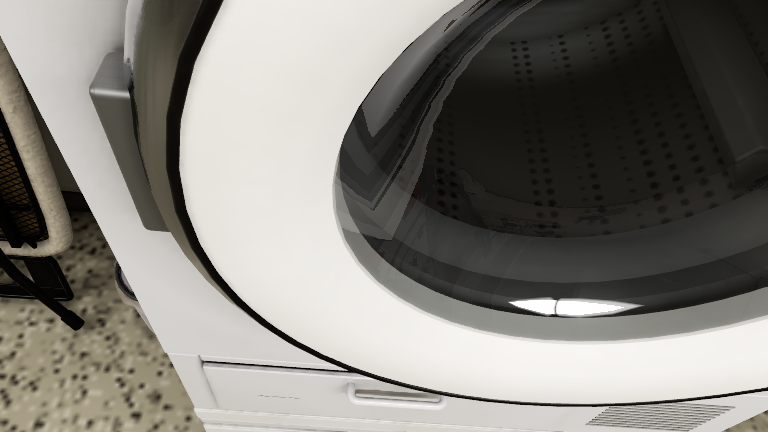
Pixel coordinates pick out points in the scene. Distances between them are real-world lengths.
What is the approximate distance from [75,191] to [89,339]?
1.503 feet

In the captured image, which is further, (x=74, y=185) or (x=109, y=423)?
(x=74, y=185)

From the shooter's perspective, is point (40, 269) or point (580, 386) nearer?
point (580, 386)

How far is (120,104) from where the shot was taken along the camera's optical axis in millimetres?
227

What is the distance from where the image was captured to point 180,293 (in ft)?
1.37

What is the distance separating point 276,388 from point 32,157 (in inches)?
38.61

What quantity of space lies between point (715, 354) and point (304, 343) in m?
0.28

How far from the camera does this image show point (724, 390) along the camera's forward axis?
1.346 feet

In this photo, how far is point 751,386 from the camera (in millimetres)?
402

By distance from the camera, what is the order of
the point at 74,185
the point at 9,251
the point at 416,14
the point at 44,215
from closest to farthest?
the point at 416,14
the point at 44,215
the point at 9,251
the point at 74,185

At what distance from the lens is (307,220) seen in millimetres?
276

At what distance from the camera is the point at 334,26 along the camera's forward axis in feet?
0.58

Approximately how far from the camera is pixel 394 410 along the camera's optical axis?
60.9 cm

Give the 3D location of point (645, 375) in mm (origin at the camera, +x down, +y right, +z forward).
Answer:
(114, 187, 409)

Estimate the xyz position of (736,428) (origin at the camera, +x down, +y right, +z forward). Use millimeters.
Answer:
(602, 999, 1618)

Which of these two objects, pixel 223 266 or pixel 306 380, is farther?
pixel 306 380

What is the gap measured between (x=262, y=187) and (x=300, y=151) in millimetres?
28

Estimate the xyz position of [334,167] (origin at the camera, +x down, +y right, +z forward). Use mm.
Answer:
(-22, -23, 260)

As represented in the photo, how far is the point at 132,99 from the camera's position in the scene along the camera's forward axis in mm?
220

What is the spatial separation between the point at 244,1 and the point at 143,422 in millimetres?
1528

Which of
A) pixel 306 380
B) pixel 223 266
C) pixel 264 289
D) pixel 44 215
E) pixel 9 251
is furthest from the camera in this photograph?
pixel 9 251

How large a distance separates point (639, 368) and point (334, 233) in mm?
254

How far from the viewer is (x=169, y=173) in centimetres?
23.1
